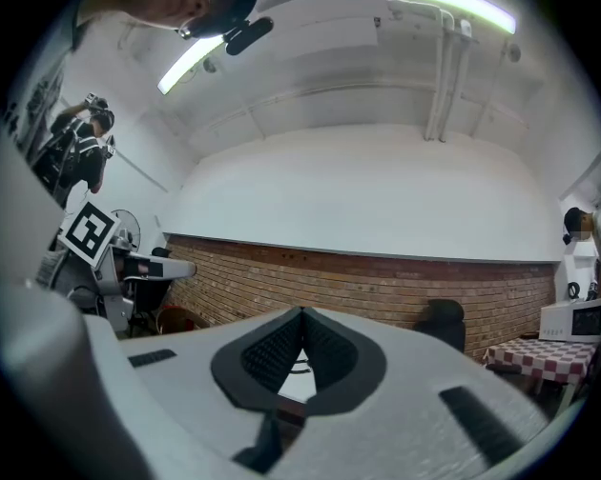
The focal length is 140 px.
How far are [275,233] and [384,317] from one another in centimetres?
102.1

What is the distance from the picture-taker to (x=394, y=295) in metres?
0.847

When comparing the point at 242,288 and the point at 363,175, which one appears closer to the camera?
the point at 363,175

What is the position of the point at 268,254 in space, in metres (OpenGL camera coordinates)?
(-0.287, -0.133, -1.270)

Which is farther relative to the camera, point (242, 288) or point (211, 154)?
point (211, 154)

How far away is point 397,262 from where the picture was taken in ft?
3.010

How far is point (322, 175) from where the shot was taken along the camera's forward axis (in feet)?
4.102

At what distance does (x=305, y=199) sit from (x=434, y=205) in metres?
1.039

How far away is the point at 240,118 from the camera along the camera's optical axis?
5.404ft

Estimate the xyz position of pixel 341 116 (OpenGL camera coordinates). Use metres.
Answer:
(0.510, 1.527, -1.406)

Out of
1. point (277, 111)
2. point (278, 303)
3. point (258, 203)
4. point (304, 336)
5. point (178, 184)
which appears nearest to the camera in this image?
point (304, 336)

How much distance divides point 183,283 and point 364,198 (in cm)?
220.4

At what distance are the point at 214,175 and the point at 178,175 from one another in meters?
1.226

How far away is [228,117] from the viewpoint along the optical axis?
1.640m

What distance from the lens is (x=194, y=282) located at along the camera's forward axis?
1.434 meters

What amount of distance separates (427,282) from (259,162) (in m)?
2.121

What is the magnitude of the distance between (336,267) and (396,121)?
1869 millimetres

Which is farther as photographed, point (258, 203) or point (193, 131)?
point (193, 131)

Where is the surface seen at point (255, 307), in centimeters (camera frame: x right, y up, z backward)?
(-37.8, -56.2, -111.3)

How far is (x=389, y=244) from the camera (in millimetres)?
856

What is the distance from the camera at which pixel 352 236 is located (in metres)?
0.958

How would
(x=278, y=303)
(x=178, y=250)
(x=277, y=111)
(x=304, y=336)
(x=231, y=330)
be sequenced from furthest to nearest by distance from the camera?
1. (x=178, y=250)
2. (x=277, y=111)
3. (x=278, y=303)
4. (x=304, y=336)
5. (x=231, y=330)

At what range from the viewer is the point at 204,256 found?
153.0cm
